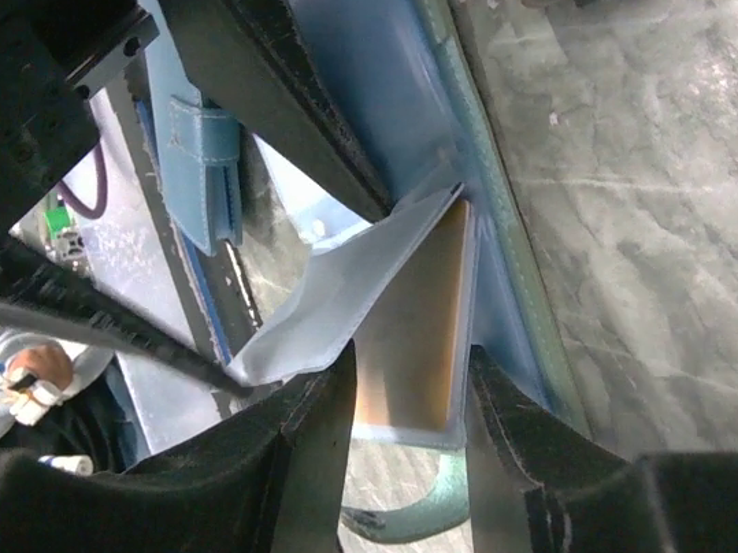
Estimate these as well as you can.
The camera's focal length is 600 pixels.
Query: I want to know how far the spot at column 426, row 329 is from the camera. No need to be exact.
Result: 6 inches.
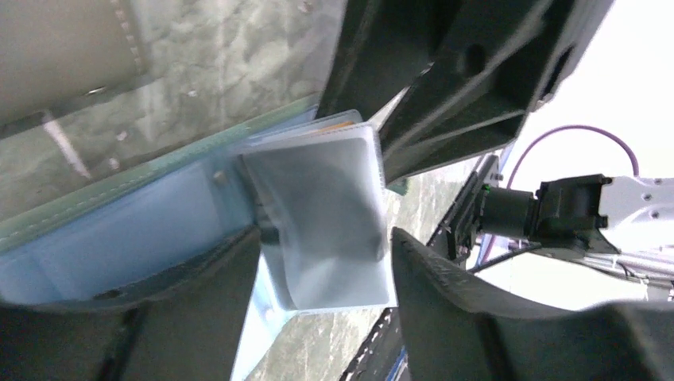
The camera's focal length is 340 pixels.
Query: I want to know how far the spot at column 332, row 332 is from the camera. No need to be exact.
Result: 9 inches.
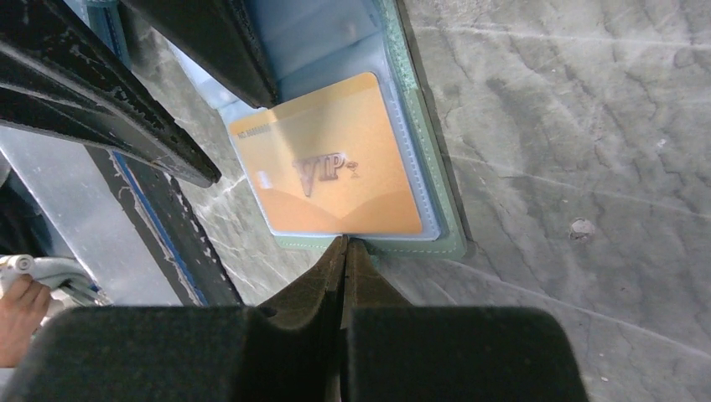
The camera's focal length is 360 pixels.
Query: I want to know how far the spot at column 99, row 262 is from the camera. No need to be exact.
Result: 20 inches.
